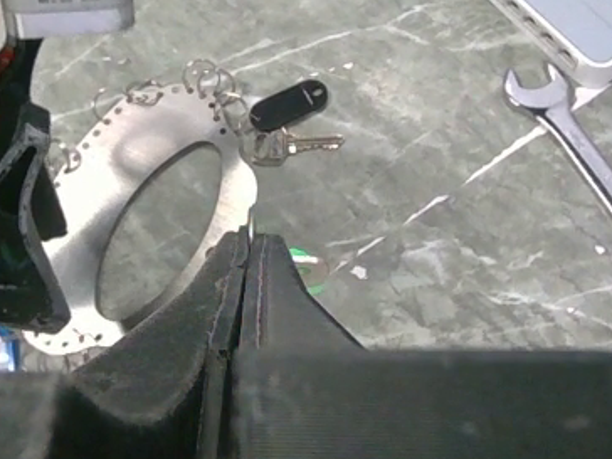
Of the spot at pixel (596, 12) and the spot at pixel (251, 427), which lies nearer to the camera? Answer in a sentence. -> The spot at pixel (596, 12) and the spot at pixel (251, 427) differ in depth, and the closer of them is the spot at pixel (251, 427).
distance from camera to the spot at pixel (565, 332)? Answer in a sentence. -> In camera coordinates, the spot at pixel (565, 332) has a depth of 36.3 cm.
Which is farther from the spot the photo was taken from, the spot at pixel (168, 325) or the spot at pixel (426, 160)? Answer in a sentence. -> Of the two, the spot at pixel (168, 325) and the spot at pixel (426, 160), the farther is the spot at pixel (426, 160).
